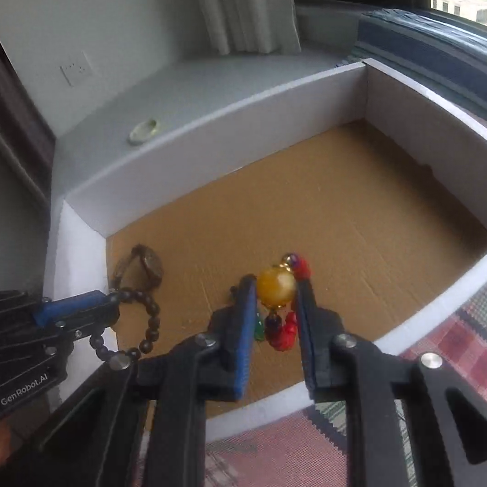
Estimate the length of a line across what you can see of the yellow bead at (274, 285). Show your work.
Physical size ≈ 1.6 cm
Edges: (267, 269), (284, 305)
Size in the image = √((284 − 267)² + (305 − 269)²) = 40 px
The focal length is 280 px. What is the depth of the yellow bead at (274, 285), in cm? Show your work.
Distance from the camera = focal length × physical size ÷ size in the image = 280 × 1.6 ÷ 40 = 11.2 cm
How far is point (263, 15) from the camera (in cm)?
57.5
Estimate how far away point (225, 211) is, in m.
0.342
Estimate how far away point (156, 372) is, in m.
0.062
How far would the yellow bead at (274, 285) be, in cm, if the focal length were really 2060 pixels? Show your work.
Distance from the camera = focal length × physical size ÷ size in the image = 2060 × 1.6 ÷ 40 = 82.4 cm
